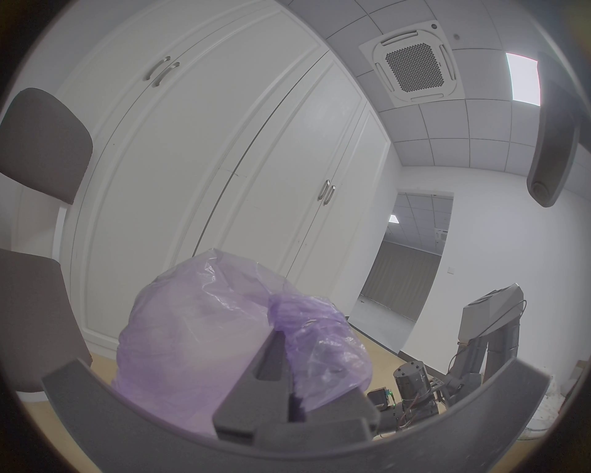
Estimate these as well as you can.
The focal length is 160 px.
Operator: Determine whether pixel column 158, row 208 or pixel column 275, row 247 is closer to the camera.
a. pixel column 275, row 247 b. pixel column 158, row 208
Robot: b
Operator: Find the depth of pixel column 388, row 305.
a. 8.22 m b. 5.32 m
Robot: b
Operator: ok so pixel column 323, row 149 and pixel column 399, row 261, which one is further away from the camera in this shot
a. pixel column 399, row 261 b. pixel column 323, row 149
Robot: a
